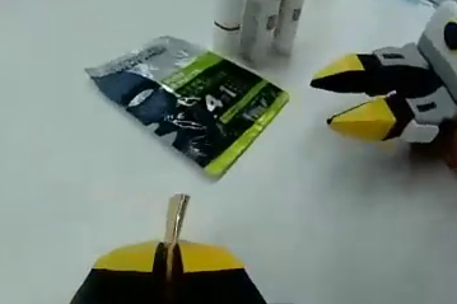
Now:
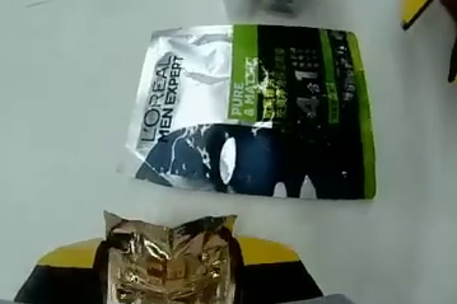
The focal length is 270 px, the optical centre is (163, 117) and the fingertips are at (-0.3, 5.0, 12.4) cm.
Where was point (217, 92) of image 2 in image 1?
[167, 70]
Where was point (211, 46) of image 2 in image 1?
[187, 54]
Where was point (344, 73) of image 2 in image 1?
[256, 105]
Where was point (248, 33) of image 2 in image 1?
[213, 59]
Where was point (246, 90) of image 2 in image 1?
[184, 77]
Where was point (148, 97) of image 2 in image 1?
[134, 55]
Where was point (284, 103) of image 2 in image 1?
[198, 93]
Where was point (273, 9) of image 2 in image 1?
[242, 56]
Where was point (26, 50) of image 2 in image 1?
[99, 5]
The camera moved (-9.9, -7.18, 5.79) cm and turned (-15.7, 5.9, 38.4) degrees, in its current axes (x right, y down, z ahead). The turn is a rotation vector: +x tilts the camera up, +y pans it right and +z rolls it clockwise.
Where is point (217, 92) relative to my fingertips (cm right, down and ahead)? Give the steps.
Match in image 1: (167, 70)
Lens distortion: small
With the camera's turn undone = (167, 70) rotated by (15.7, -5.9, -38.4) degrees = (82, 11)
Disparity in x = 82 − 217 = -135 px
Pixels from centre = 82 − 163 = -81 px
Depth = (focal length × move right − pixels from centre × move ahead) / disparity = (270 × (-9.9) − (-81) × 5.79) / (-135) = (-2673 − (-468.99)) / (-135) = -2204.01 / (-135) = 16.3 cm
Right of the camera = (x − centre x) × depth / focal length = (217 − 163) × 16.3 / 270 = 3.3 cm
Down from the camera = (y − centre y) × depth / focal length = (92 − 117) × 16.3 / 270 = -1.5 cm
From the fingertips = (right, down, depth) − fingertips = (3.3, -1.5, 16.3) − (-0.3, 5.0, 12.4) = (3.6, -6.5, 3.9) cm
Is that point where the fingertips would close? no
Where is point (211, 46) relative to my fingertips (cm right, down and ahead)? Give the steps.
Match in image 1: (187, 54)
Lens distortion: small
With the camera's turn undone = (187, 54) rotated by (15.7, -5.9, -38.4) degrees = (87, -18)
Disparity in x = 87 − 211 = -124 px
Pixels from centre = 87 − 163 = -76 px
Depth = (focal length × move right − pixels from centre × move ahead) / disparity = (270 × (-9.9) − (-76) × 5.79) / (-124) = (-2673 − (-440.04)) / (-124) = -2232.96 / (-124) = 18.0 cm
Right of the camera ≈ 3.4 cm
Down from the camera ≈ -4.9 cm
From the fingertips = (right, down, depth) − fingertips = (3.4, -4.9, 18.0) − (-0.3, 5.0, 12.4) = (3.7, -9.9, 5.6) cm
Is that point where the fingertips would close? no
